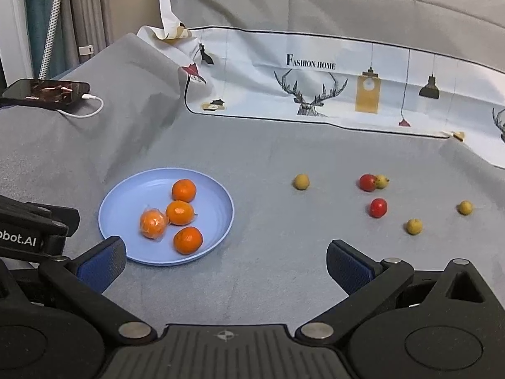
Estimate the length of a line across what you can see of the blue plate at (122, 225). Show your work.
Physical size: about 20.0 cm
Edges: (97, 217), (234, 217)
Size in pixels = 234 - 97 = 137 px
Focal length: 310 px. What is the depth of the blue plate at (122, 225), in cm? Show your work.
Depth = focal length * physical size / size in pixels = 310 * 20.0 / 137 = 45.3 cm
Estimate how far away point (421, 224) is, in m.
0.42
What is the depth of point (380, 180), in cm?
51.0
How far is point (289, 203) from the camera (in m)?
0.50
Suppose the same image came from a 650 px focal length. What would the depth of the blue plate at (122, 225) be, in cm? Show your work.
Depth = focal length * physical size / size in pixels = 650 * 20.0 / 137 = 94.9 cm
